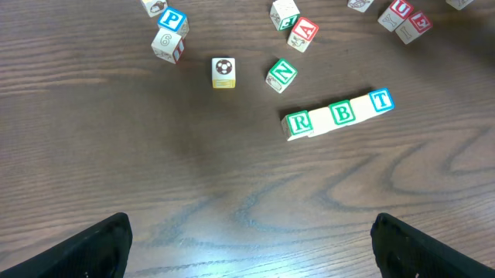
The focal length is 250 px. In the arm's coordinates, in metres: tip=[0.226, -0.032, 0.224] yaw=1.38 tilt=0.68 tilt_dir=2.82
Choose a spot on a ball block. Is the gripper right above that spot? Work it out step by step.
Ball block: pixel (284, 11)
Where the gripper would land: (229, 205)
Gap right in the picture ≈ 0.068 m
Gap up in the picture ≈ 0.263 m
Picture right, in the arm's axes = (cos(yaw), sin(yaw)) = (cos(1.38), sin(1.38)) = (0.190, 0.982)
Picture up, in the arm's axes = (-sin(yaw), cos(yaw)) = (-0.982, 0.190)
Move = gap right × picture right + gap up × picture up = 0.068 × (0.190, 0.982) + 0.263 × (-0.982, 0.190) = (-0.245, 0.117) m
Target = tip + move = (0.226, -0.032) + (-0.245, 0.117) = (-0.019, 0.085) m
Distance to move = √((-0.245)² + 0.117²) = 0.272 m
Lined up (within 0.02 m)? 0.272 ≥ 0.02, so no
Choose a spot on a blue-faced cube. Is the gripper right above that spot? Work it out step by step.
Blue-faced cube: pixel (172, 22)
Where the gripper would land: (229, 205)
Gap right in the picture ≈ -0.082 m
Gap up in the picture ≈ 0.236 m
Picture right, in the arm's axes = (cos(yaw), sin(yaw)) = (cos(1.38), sin(1.38)) = (0.190, 0.982)
Picture up, in the arm's axes = (-sin(yaw), cos(yaw)) = (-0.982, 0.190)
Move = gap right × picture right + gap up × picture up = -0.082 × (0.190, 0.982) + 0.236 × (-0.982, 0.190) = (-0.247, -0.036) m
Target = tip + move = (0.226, -0.032) + (-0.247, -0.036) = (-0.021, -0.068) m
Distance to move = √((-0.247)² + (-0.036)²) = 0.250 m
Lined up (within 0.02 m)? 0.250 ≥ 0.02, so no
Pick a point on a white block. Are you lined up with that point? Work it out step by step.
White block: pixel (416, 24)
Where the gripper would land: (229, 205)
Gap right in the picture ≈ 0.267 m
Gap up in the picture ≈ 0.260 m
Picture right, in the arm's axes = (cos(yaw), sin(yaw)) = (cos(1.38), sin(1.38)) = (0.190, 0.982)
Picture up, in the arm's axes = (-sin(yaw), cos(yaw)) = (-0.982, 0.190)
Move = gap right × picture right + gap up × picture up = 0.267 × (0.190, 0.982) + 0.260 × (-0.982, 0.190) = (-0.205, 0.312) m
Target = tip + move = (0.226, -0.032) + (-0.205, 0.312) = (0.021, 0.280) m
Distance to move = √((-0.205)² + 0.312²) = 0.373 m
Lined up (within 0.02 m)? 0.373 ≥ 0.02, so no
